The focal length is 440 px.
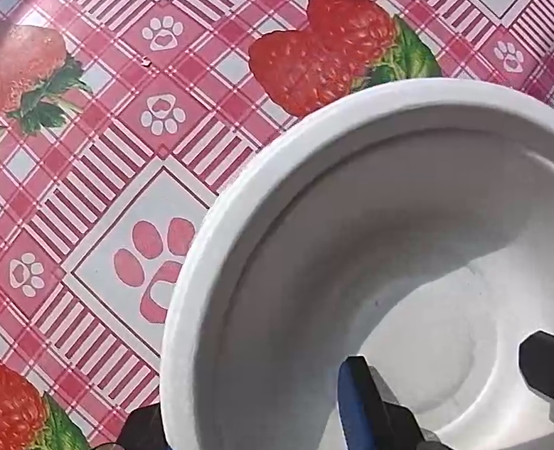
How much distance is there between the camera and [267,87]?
0.206 metres

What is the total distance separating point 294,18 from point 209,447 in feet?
0.656

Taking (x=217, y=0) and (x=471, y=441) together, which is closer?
(x=471, y=441)

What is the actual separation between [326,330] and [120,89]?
153 millimetres

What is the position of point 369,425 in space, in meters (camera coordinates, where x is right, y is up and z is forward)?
(0.021, -0.045, 0.090)

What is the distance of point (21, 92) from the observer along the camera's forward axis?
0.196 m

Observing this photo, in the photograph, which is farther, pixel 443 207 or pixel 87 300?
pixel 87 300

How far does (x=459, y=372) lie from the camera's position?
127mm

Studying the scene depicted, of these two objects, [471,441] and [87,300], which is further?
[87,300]

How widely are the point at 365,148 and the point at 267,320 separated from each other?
0.053 meters

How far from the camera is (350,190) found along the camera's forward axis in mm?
116

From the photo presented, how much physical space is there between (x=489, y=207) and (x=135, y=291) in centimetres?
15.4

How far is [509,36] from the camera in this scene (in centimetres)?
22.2

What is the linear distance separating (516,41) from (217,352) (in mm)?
248

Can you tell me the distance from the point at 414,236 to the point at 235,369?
0.067 meters

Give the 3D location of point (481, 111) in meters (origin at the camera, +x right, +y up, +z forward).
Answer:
(0.054, 0.031, 0.105)

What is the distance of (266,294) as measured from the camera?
115 mm

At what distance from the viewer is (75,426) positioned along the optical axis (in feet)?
0.612

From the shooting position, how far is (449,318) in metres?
0.131

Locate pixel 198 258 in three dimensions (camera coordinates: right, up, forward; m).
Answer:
(-0.018, -0.008, 0.099)

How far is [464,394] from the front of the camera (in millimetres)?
126
